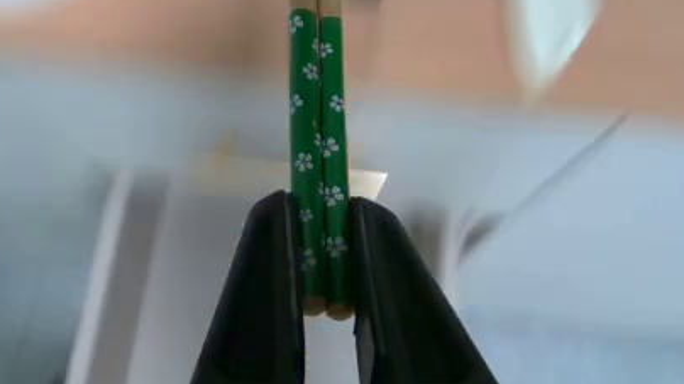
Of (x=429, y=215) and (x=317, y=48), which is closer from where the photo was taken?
(x=317, y=48)

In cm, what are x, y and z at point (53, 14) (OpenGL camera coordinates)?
(-16.3, 10.1, -30.4)

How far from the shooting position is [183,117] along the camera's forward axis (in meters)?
0.418

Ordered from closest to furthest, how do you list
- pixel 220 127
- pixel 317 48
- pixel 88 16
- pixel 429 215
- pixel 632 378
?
1. pixel 317 48
2. pixel 88 16
3. pixel 220 127
4. pixel 429 215
5. pixel 632 378

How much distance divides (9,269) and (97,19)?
90.4 centimetres

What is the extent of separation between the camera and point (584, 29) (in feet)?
1.069

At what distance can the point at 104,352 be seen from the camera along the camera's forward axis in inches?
20.40

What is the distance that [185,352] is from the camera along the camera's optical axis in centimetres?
62.3

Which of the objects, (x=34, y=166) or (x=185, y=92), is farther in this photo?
(x=34, y=166)

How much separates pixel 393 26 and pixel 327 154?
0.663 ft

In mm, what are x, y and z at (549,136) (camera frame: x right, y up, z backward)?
(144, 38, -412)

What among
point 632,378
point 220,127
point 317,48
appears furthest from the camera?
point 632,378

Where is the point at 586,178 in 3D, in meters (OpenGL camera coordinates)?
(0.199, 0.010, -0.482)

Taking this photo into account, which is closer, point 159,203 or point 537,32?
point 537,32

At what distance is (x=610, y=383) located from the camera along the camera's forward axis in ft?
3.417

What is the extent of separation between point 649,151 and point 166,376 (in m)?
0.525

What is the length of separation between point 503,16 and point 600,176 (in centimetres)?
21.0

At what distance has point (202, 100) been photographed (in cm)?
38.9

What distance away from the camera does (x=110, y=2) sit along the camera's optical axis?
308mm

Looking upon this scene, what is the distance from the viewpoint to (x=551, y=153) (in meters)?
0.440

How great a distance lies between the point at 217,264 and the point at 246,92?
32.6 centimetres

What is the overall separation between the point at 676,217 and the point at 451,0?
1.176 ft

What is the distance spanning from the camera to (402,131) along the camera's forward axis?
0.419m
